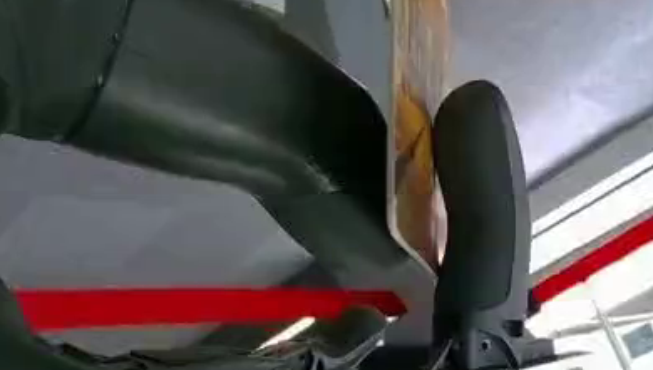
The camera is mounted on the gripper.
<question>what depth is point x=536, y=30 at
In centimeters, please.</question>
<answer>229.4 centimeters</answer>
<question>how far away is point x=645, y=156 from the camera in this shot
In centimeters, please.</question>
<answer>330.9 centimeters</answer>
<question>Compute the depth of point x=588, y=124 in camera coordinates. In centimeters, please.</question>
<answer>307.4 centimeters</answer>
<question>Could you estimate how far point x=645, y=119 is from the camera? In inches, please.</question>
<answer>127.3 inches</answer>
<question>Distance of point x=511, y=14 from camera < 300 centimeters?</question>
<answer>Yes</answer>
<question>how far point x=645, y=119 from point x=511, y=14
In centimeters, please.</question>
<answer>142.8 centimeters</answer>
